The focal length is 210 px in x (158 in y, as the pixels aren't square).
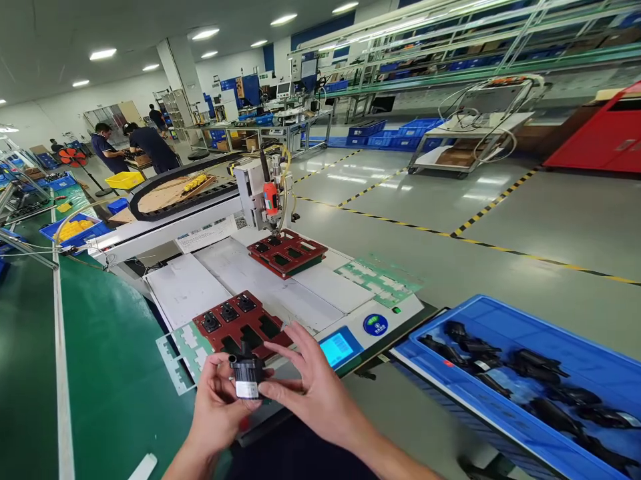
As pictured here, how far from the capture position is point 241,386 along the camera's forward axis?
0.28m

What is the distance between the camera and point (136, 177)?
2016 mm

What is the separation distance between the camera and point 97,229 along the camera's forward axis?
993mm

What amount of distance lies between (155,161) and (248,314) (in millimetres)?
3048

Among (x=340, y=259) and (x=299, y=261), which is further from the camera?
(x=340, y=259)

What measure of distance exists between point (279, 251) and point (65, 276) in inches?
54.94

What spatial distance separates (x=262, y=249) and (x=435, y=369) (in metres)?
0.80

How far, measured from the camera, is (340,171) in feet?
27.79

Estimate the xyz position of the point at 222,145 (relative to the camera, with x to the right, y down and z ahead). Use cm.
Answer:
(-199.4, -288.8, 439.7)

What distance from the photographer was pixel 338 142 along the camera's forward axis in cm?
470.6

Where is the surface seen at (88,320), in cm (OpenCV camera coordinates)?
(-97.8, 51.2, 61.7)

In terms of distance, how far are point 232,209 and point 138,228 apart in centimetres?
39.2

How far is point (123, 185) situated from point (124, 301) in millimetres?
2327

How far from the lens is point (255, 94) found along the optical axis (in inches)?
137.69

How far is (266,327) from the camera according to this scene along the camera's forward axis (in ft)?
1.84

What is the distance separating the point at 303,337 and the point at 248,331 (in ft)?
0.86

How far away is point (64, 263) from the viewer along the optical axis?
850mm

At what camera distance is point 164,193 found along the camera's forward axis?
1.75 m

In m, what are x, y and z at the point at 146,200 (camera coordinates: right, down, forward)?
(-1.651, -0.570, 1.670)
